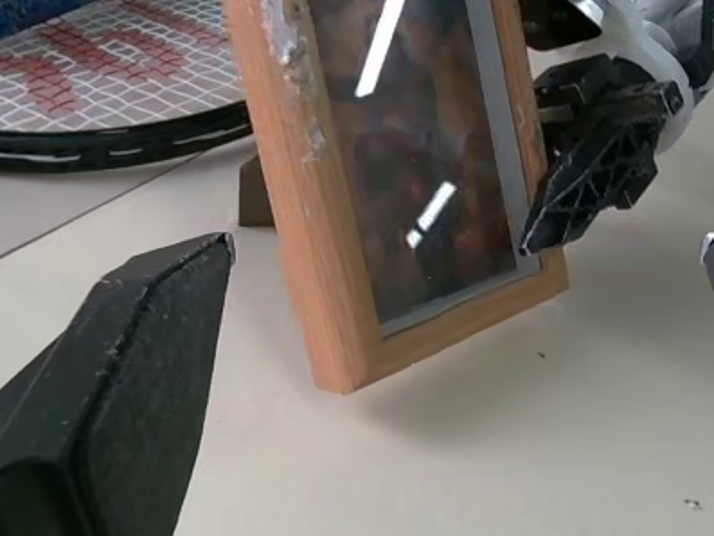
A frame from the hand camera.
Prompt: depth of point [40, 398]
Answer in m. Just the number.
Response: 0.067

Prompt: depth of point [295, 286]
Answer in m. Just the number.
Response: 0.232

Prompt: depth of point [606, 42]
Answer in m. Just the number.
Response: 0.279

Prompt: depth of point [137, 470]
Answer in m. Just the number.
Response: 0.074

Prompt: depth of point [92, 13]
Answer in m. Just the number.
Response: 0.484

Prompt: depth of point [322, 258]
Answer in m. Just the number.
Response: 0.223

